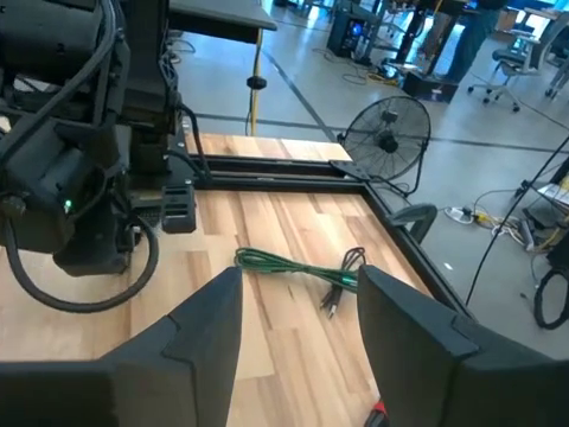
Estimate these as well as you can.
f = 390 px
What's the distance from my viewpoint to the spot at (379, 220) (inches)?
25.3 inches
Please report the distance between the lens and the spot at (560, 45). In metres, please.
5.383 metres
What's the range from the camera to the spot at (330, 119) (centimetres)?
333.5 centimetres
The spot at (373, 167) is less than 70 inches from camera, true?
No
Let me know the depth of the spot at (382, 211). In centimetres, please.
64.1 centimetres
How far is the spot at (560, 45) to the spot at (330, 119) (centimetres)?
420.8 centimetres
